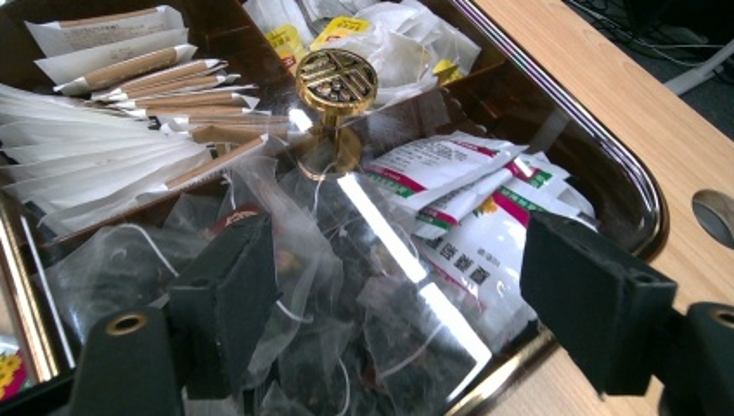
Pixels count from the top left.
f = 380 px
what depth is the white sachets at [468, 252] at
Use cm. Roughly is fine. Say it as you would aloud.
=> Seventeen centimetres.
Which of the two, the spot at [32, 352] or the spot at [660, 167], is further from the camera?
=> The spot at [660, 167].
Depth to the spot at [558, 198], please. Use cm. Roughly is fine. Say it as you would aloud.
=> Nineteen centimetres.
From where the camera stands, is the spot at [689, 215] or the spot at [148, 162] closer?
=> The spot at [148, 162].
If I'm looking through this camera, how far away is the spot at [404, 349]? Use cm. Roughly is fine. Say it as you would aloud.
=> Thirteen centimetres.
